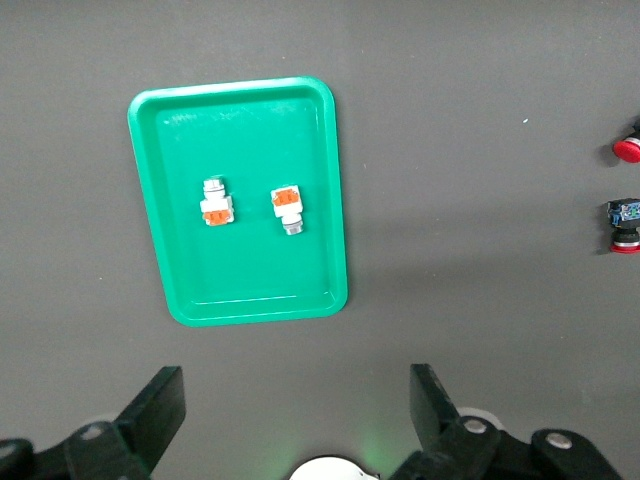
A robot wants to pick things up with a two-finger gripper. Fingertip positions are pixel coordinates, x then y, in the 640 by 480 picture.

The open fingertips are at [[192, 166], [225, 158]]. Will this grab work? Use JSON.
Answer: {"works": false, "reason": "misses"}

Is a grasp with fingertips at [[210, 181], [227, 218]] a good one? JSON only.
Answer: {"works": false, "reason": "too_narrow"}

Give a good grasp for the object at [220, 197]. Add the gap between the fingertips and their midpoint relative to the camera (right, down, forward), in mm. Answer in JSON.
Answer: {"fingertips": [[198, 201], [240, 198]], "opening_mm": 59, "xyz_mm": [-145, -62, 542]}

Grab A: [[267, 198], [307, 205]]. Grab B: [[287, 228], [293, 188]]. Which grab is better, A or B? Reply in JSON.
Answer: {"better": "A", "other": "too_narrow"}

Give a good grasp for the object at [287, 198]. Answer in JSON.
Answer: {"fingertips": [[270, 212], [310, 204]]}

